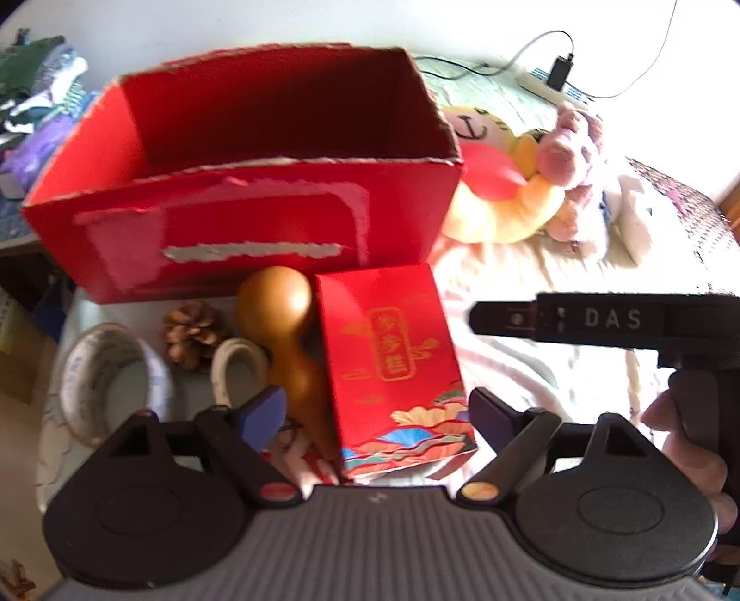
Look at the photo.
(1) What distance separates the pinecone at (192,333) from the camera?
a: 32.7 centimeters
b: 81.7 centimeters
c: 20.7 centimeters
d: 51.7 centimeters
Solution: c
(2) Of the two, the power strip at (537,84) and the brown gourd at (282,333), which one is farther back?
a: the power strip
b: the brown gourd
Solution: a
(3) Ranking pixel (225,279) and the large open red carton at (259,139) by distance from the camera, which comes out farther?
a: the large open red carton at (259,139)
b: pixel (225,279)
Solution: a
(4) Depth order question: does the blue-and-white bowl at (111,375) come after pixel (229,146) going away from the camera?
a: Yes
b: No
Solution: b
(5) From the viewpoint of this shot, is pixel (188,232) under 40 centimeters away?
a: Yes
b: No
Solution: a
